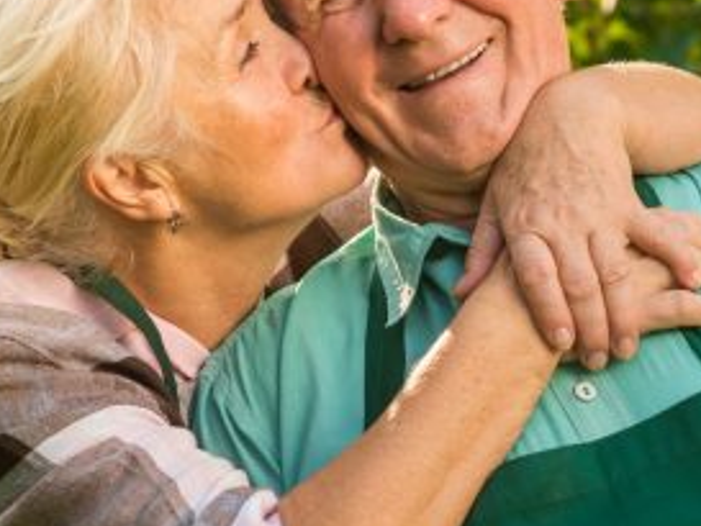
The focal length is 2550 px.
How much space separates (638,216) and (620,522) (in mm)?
272

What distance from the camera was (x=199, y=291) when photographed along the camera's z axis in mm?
2428

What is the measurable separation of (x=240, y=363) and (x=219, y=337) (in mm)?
120

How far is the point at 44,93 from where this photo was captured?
2297 mm

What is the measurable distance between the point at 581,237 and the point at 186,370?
42 centimetres

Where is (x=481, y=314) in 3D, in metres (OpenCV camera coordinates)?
(0.11, 0.04, 2.17)

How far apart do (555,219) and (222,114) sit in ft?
1.05

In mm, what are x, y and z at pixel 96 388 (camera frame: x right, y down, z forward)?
(-211, 106, 2157)

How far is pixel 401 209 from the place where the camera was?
8.17 feet

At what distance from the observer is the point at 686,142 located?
93.9 inches

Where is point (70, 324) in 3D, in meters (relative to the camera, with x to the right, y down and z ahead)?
(-0.24, 0.05, 2.23)

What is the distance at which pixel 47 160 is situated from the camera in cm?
234

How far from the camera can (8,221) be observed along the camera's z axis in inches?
93.9

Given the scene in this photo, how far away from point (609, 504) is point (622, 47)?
1.48m

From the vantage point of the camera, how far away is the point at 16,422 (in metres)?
2.13

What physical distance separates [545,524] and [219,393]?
0.35 meters

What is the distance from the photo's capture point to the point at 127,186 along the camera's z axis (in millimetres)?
2327

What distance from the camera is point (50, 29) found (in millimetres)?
2276
